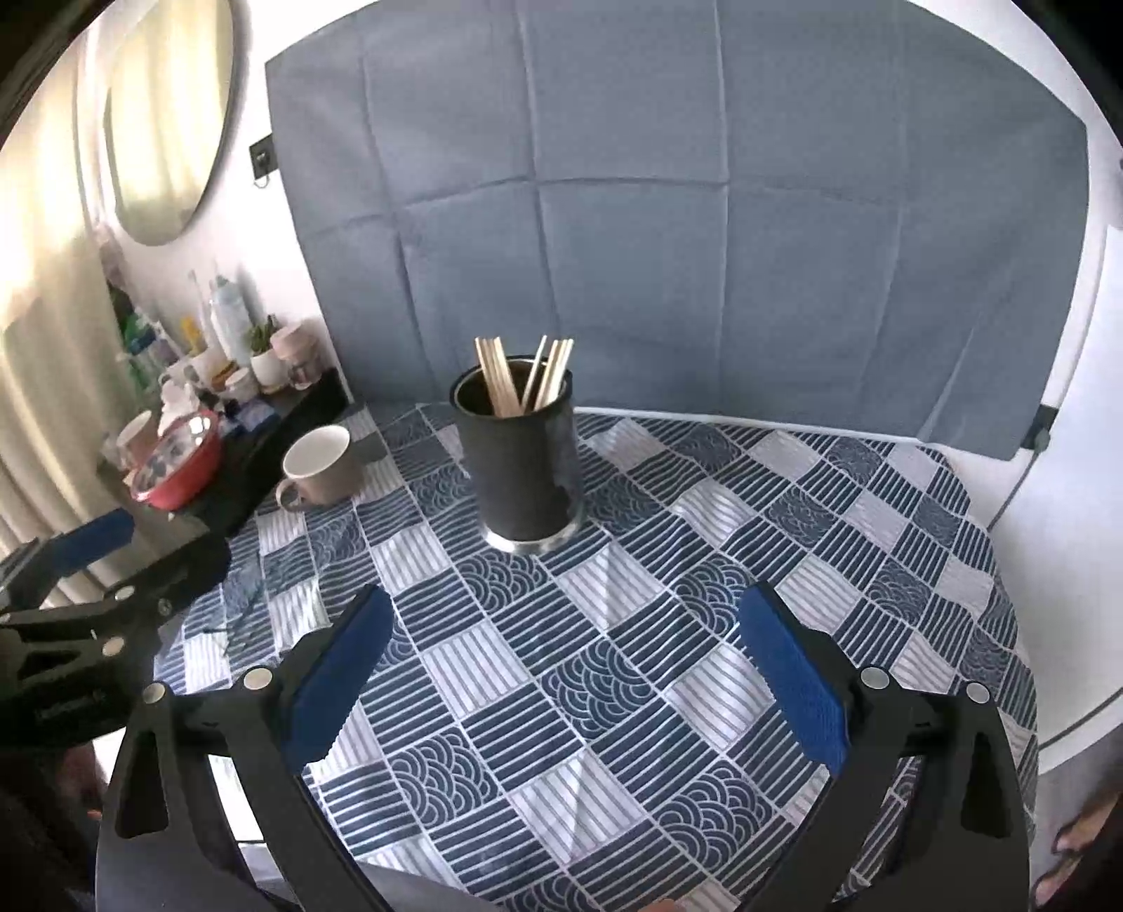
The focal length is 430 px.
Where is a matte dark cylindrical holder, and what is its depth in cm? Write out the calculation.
Location: (524, 466)
Edges: (464, 464), (577, 454)
Size in pixels = sqrt((577 - 464)**2 + (464 - 454)**2) = 113 px
Physical size ~ 10.3 cm
Depth = focal length * physical size / size in pixels = 430 * 10.3 / 113 = 39.2 cm
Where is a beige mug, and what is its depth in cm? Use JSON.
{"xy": [317, 483], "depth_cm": 46.1}
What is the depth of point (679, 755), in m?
0.269
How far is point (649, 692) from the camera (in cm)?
31.3
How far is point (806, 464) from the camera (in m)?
0.488
